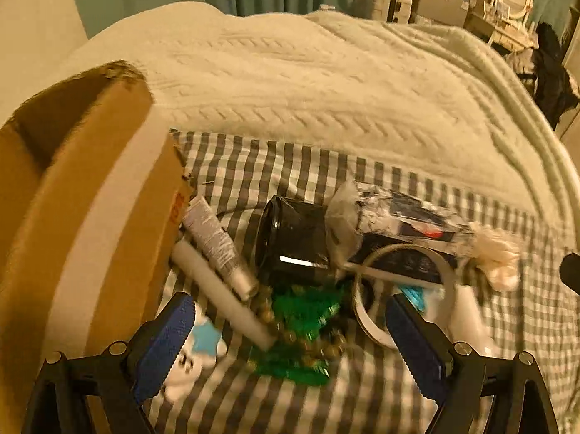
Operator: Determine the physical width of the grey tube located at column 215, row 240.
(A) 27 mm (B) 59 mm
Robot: (A) 27 mm
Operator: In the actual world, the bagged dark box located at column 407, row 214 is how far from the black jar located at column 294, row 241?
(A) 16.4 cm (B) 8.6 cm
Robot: (B) 8.6 cm
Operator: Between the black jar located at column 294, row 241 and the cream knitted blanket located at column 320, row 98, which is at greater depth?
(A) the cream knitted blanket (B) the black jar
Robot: (A) the cream knitted blanket
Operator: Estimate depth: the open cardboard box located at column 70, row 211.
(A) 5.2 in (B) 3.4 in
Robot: (B) 3.4 in
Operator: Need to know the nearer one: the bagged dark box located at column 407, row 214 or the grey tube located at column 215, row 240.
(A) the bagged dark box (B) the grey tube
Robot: (A) the bagged dark box
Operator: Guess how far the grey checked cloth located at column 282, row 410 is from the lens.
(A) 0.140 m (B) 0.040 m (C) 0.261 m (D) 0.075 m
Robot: (A) 0.140 m
